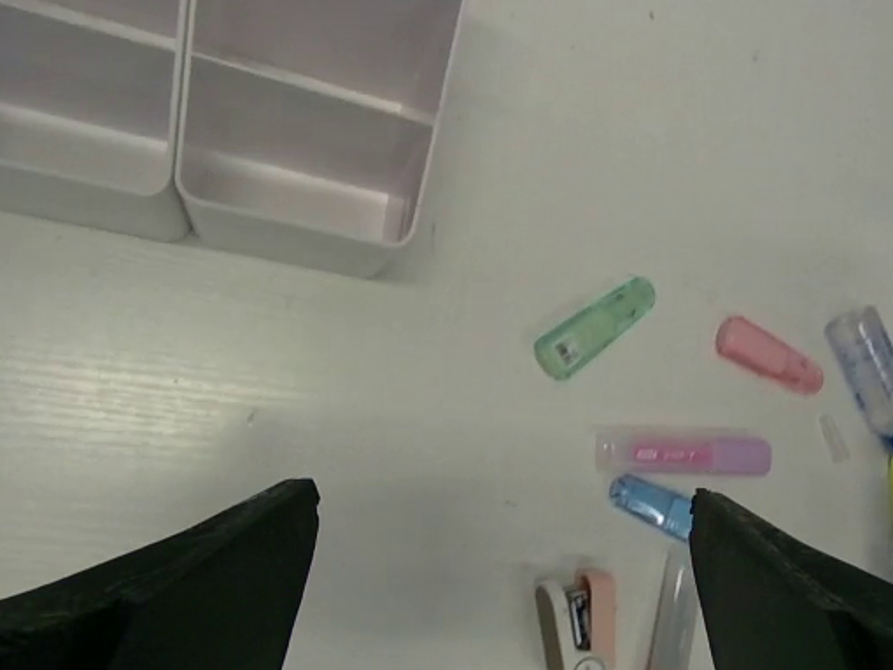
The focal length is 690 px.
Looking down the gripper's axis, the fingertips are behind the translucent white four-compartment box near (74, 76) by 19 cm.
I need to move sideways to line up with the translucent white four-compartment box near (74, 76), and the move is 17 cm left.
